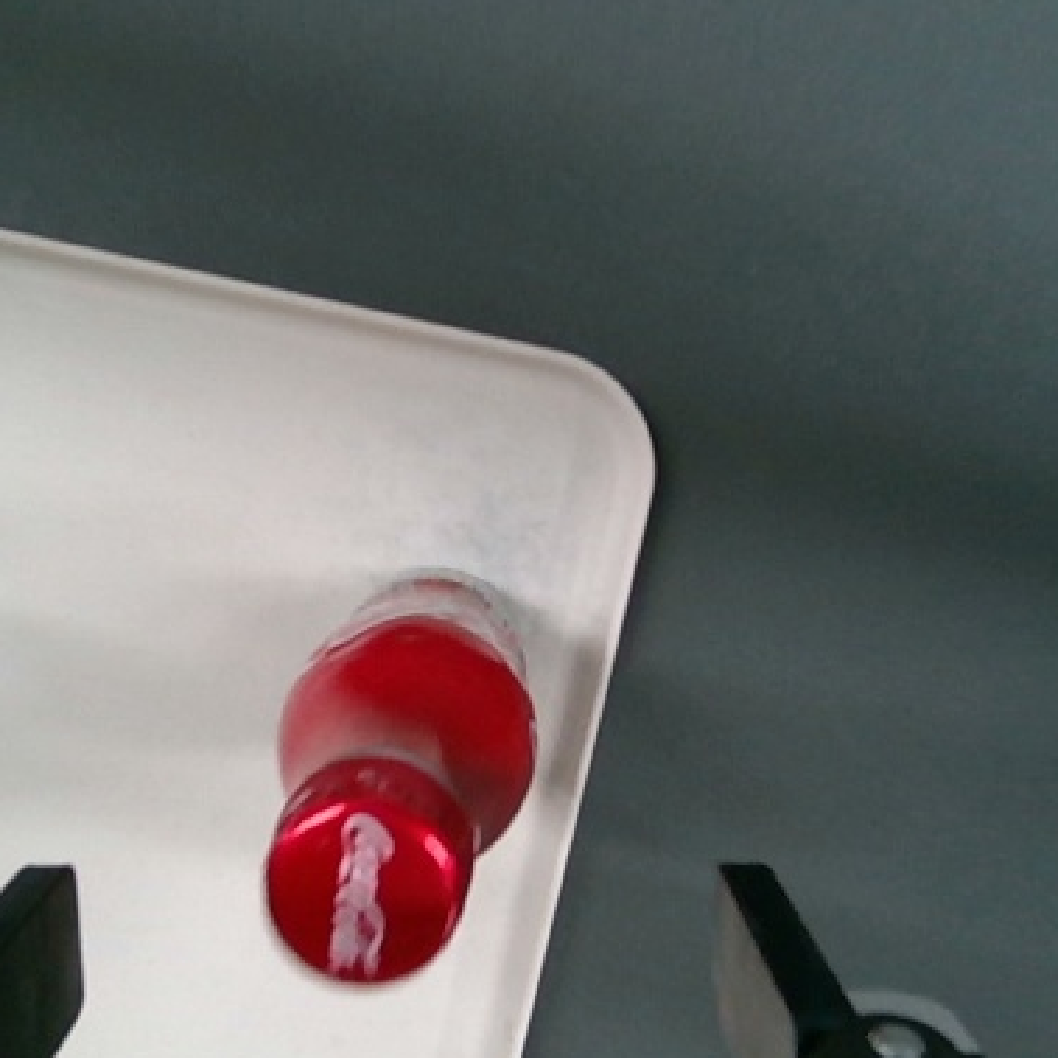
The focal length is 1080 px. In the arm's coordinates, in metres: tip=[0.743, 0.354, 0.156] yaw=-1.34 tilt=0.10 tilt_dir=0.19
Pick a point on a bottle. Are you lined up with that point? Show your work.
Bottle: pixel (398, 815)
Going straight down, the gripper lands at: (385, 886)
Gap right in the picture ≈ 0.002 m
Gap up in the picture ≈ 0.014 m
Picture right, in the arm's axes = (cos(yaw), sin(yaw)) = (cos(-1.34), sin(-1.34)) = (0.229, -0.973)
Picture up, in the arm's axes = (-sin(yaw), cos(yaw)) = (0.973, 0.229)
Move = gap right × picture right + gap up × picture up = 0.002 × (0.229, -0.973) + 0.014 × (0.973, 0.229) = (0.014, 0.001) m
New position = tip + move = (0.743, 0.354) + (0.014, 0.001) = (0.757, 0.355) m
Length of the move = √(0.014² + 0.001²) = 0.014 m
Lined up (within 0.02 m)? 0.014 < 0.02, so yes
